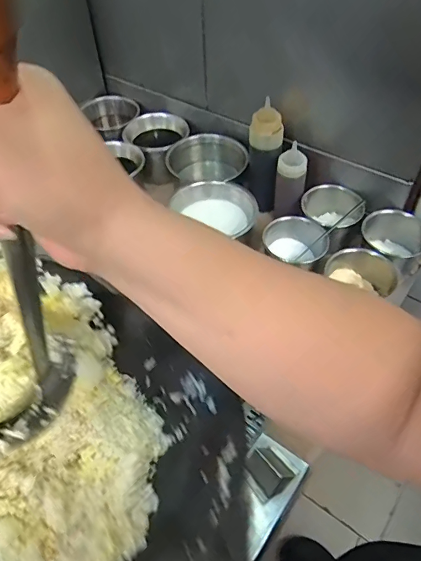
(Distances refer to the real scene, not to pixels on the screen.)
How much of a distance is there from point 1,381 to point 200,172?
0.673 metres

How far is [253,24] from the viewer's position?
840 mm

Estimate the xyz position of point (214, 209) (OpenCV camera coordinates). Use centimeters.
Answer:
(0.7, -13.9, 86.5)

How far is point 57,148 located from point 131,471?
1.477ft

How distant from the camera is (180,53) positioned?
0.968 metres

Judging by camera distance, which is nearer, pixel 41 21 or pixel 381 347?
pixel 381 347

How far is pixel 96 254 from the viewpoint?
23.6cm

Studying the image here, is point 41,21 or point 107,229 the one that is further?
point 41,21

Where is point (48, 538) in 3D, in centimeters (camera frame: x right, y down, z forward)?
(-18.3, 29.2, 49.9)

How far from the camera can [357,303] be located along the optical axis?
0.955 feet

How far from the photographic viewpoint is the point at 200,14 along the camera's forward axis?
872 mm

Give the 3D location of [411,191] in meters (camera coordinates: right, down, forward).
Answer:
(0.383, -0.169, 0.840)

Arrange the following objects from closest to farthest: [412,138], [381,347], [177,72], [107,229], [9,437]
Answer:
[107,229]
[381,347]
[9,437]
[412,138]
[177,72]

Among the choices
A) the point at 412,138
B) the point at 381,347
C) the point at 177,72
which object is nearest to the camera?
the point at 381,347

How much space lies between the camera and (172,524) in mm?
577

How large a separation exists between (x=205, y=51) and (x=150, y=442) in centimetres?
77.0

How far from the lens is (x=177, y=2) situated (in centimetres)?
89.2

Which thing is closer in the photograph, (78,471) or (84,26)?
(78,471)

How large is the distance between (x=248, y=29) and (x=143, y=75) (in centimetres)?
32.0

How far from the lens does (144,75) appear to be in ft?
3.491

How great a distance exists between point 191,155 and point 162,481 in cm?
67.0

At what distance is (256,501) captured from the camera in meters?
0.614

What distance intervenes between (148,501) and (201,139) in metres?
0.719
